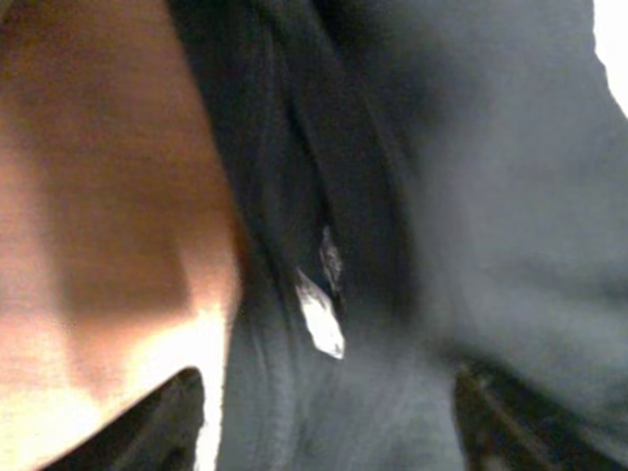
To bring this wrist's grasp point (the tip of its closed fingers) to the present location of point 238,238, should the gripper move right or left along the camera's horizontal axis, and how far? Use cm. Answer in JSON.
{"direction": "left", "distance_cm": 2.4}

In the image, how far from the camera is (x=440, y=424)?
152 mm

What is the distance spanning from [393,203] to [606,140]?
9.0cm

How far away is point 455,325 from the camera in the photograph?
14.9cm

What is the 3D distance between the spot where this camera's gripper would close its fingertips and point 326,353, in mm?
41

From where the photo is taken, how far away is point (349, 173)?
0.128 m

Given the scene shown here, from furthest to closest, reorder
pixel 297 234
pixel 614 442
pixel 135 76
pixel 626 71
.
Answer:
pixel 614 442 → pixel 626 71 → pixel 297 234 → pixel 135 76

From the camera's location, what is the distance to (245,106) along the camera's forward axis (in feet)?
0.375

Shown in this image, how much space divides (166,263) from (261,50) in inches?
2.40

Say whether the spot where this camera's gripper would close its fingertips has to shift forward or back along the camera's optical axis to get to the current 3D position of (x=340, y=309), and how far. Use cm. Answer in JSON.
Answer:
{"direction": "forward", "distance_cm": 4.0}

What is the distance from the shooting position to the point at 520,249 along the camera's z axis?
153 mm

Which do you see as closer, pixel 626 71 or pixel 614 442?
pixel 626 71

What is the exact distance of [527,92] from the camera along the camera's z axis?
0.453ft

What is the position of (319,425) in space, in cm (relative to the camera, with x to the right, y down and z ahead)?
(0.2, 6.3, 13.9)

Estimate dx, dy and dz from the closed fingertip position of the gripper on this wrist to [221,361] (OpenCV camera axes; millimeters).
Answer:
(-30, 2, 28)

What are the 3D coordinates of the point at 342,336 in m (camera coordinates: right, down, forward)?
(0.009, 0.033, 0.136)

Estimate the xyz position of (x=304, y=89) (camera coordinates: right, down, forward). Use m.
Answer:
(-0.003, -0.040, 0.117)

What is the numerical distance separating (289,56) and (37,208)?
2.89 inches

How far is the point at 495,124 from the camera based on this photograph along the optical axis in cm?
13.9

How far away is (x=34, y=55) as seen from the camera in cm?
9.9

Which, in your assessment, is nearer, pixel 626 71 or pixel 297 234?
pixel 297 234

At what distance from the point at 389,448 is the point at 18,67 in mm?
155

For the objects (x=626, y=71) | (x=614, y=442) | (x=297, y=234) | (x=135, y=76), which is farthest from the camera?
(x=614, y=442)

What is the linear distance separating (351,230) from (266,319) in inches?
1.46

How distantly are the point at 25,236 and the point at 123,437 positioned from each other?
66 mm

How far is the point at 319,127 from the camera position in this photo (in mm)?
122
